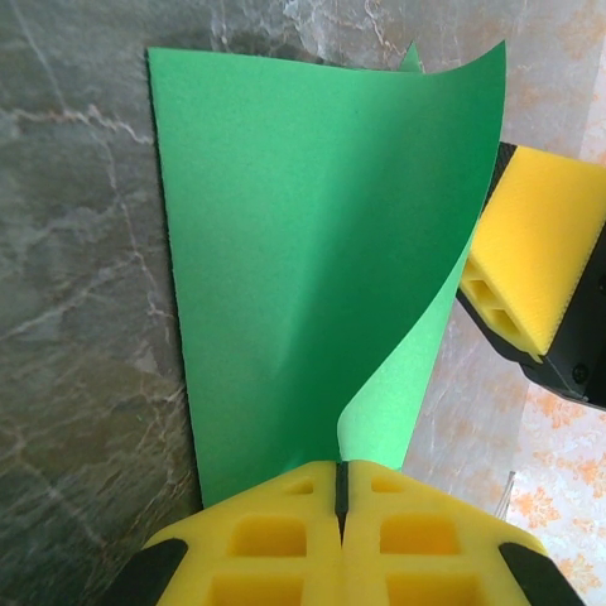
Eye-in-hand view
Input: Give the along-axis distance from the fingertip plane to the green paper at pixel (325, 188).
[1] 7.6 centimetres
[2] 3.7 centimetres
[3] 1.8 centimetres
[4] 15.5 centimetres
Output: 3
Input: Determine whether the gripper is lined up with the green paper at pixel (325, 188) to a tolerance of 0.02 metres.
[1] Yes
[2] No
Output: 2
